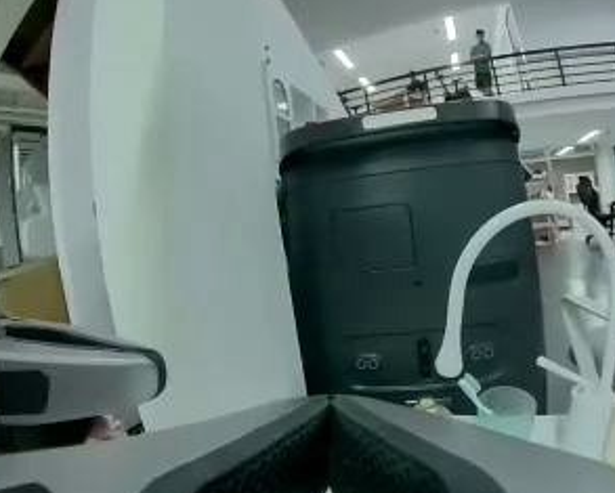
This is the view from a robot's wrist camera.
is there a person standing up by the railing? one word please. yes
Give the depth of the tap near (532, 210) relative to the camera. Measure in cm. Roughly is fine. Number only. 27
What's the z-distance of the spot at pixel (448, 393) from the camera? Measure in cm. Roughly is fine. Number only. 57
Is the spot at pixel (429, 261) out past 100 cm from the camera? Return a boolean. False
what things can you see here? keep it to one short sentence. there's a big dark robot body, a curved white tap, a see-through cup with a toothbrush, a white panel, gripper jaws and a person by a railing.
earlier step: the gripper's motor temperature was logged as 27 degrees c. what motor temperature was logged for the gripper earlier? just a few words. 27 degrees c
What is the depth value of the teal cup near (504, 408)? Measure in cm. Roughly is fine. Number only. 35
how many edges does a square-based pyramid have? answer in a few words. it has eight edges
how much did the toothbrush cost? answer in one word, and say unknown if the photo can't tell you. unknown
